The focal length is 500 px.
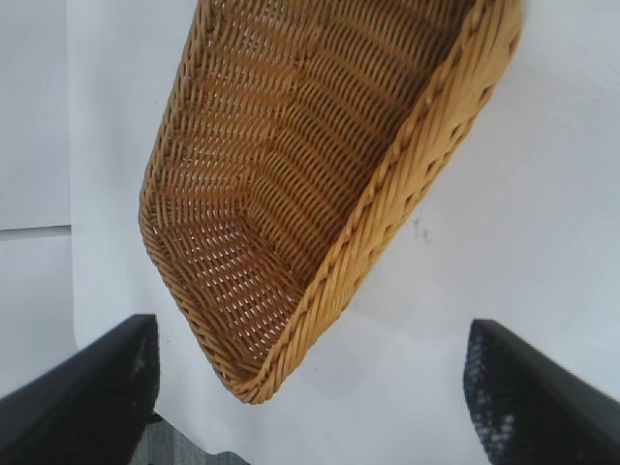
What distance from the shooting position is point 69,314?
0.743m

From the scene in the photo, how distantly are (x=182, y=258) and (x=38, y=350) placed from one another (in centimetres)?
50.9

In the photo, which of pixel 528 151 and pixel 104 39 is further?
pixel 104 39

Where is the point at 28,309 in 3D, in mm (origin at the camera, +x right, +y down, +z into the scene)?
(-401, 124, 707)

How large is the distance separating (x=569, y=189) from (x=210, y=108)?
223 mm

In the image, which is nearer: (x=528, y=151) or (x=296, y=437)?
(x=528, y=151)

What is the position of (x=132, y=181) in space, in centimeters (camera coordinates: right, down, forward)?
(-19.8, -4.4, 54.6)

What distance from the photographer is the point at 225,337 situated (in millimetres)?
315

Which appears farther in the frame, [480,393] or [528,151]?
[528,151]

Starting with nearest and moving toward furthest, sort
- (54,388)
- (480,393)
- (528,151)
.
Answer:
(54,388), (480,393), (528,151)

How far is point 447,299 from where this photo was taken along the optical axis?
286 millimetres

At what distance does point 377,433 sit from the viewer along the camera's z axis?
32.4 cm

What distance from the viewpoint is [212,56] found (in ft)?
1.041

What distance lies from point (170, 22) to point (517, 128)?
14.14 inches

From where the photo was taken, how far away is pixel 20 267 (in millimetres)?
689

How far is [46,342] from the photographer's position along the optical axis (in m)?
0.731

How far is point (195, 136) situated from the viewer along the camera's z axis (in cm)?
34.1

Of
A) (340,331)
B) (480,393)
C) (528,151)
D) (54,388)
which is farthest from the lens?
(340,331)

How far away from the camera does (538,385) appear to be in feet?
0.294

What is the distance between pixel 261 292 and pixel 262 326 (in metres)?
0.035

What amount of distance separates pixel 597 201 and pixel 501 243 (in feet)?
0.163

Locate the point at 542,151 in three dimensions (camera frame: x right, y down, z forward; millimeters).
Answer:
(113, -35, 249)

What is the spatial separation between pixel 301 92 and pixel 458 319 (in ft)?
0.615
